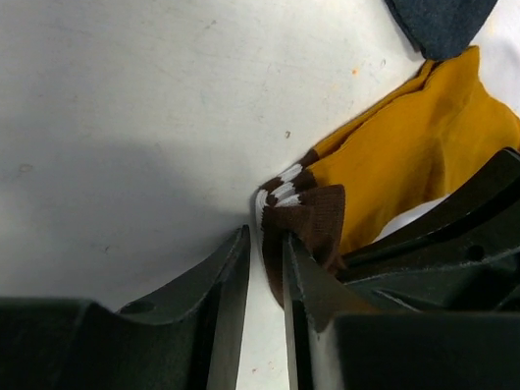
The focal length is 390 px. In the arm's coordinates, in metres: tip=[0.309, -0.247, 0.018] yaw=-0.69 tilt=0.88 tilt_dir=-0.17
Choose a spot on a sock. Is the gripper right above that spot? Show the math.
Sock: pixel (417, 144)
Spot straight below the gripper: (264, 237)
Offset right in the picture ~ 0.117 m
Offset up in the picture ~ 0.007 m
Picture right, in the arm's axes = (cos(yaw), sin(yaw)) = (cos(-0.69), sin(-0.69)) = (0.771, -0.637)
Picture up, in the arm's axes = (-sin(yaw), cos(yaw)) = (0.637, 0.771)
Move = offset right * picture right + offset up * picture up = 0.117 * (0.771, -0.637) + 0.007 * (0.637, 0.771) = (0.095, -0.069) m
Goal = tip + move = (0.309, -0.247) + (0.095, -0.069) = (0.404, -0.316) m
Distance to move = sqrt(0.095**2 + (-0.069)**2) = 0.117 m
Lined up (within 0.02 m)? 0.117 >= 0.02, so no
